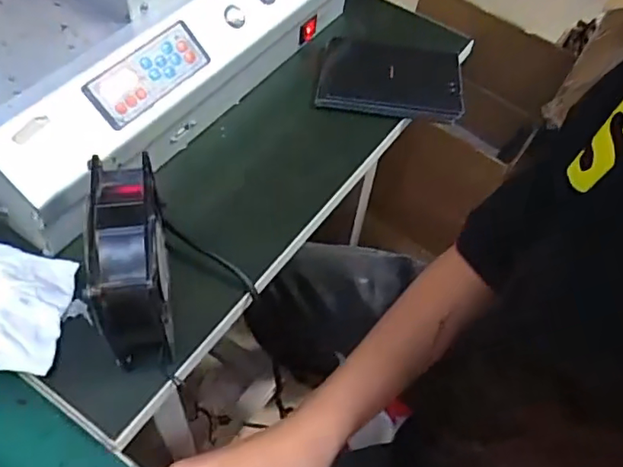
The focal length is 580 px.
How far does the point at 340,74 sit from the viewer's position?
2.106 feet

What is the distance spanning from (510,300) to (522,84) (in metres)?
0.63

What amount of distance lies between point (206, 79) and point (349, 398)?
0.31m

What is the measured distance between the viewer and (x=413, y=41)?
2.250 feet

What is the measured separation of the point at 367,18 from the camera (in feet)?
2.28

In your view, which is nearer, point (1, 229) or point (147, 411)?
point (147, 411)

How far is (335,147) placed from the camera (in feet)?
1.95

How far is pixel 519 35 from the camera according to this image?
1.04 meters

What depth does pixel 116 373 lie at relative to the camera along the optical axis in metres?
0.44

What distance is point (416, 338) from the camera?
393 millimetres

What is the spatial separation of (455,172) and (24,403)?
76.1 centimetres

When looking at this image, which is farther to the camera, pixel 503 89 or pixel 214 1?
pixel 503 89

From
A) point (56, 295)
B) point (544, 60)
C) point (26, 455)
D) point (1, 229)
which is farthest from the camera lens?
point (544, 60)

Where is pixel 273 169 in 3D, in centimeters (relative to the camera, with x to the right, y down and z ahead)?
(-3.7, -6.4, 57.5)

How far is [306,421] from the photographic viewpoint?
1.111 ft

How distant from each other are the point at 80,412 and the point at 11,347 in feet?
0.23

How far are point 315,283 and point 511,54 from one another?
62.4 cm

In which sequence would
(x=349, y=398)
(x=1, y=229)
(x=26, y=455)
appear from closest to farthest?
(x=349, y=398)
(x=26, y=455)
(x=1, y=229)

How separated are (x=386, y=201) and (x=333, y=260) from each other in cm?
29.0

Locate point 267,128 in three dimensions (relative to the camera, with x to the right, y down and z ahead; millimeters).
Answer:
(-46, -110, 604)

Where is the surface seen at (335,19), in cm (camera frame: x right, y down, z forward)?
(2.8, -25.4, 68.6)

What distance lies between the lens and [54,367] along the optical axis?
435 mm

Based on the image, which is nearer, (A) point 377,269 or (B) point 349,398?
(B) point 349,398
